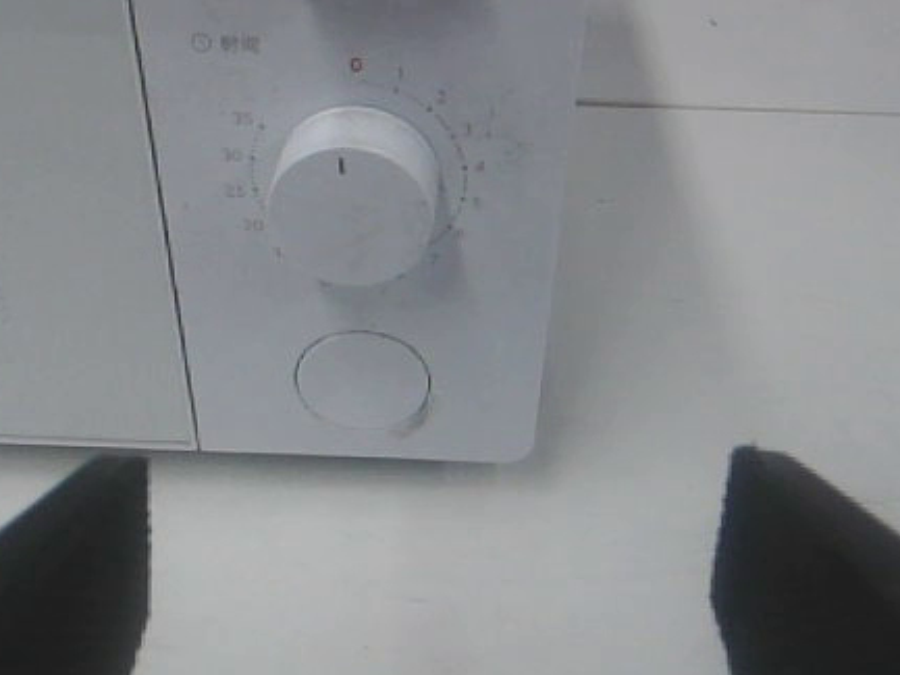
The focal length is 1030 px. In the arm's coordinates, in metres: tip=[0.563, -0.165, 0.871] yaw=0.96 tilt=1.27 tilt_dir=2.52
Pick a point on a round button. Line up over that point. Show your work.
Round button: at (358, 379)
Going straight down, the gripper lands: below the picture
Offset right in the picture ≈ -0.014 m
Offset up in the picture ≈ 0.118 m
Picture right, in the arm's axes = (cos(yaw), sin(yaw)) = (cos(0.96), sin(0.96)) = (0.574, 0.819)
Picture up, in the arm's axes = (-sin(yaw), cos(yaw)) = (-0.819, 0.574)
Move = offset right · picture right + offset up · picture up = -0.014 · (0.574, 0.819) + 0.118 · (-0.819, 0.574) = (-0.105, 0.056) m
Goal = tip + move = (0.563, -0.165) + (-0.105, 0.056) = (0.458, -0.109) m
Distance to move = √((-0.105)² + 0.056²) = 0.119 m
Lined up to begin with (within 0.02 m)? 0.119 ≥ 0.02, so no
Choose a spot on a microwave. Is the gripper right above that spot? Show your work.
Microwave: at (173, 98)
Going straight down, the gripper lands: below the picture
Offset right in the picture ≈ -0.055 m
Offset up in the picture ≈ 0.125 m
Picture right, in the arm's axes = (cos(yaw), sin(yaw)) = (cos(0.96), sin(0.96)) = (0.574, 0.819)
Picture up, in the arm's axes = (-sin(yaw), cos(yaw)) = (-0.819, 0.574)
Move = offset right · picture right + offset up · picture up = -0.055 · (0.574, 0.819) + 0.125 · (-0.819, 0.574) = (-0.134, 0.027) m
Goal = tip + move = (0.563, -0.165) + (-0.134, 0.027) = (0.429, -0.138) m
Distance to move = √((-0.134)² + 0.027²) = 0.137 m
Lined up (within 0.02 m)? 0.137 ≥ 0.02, so no
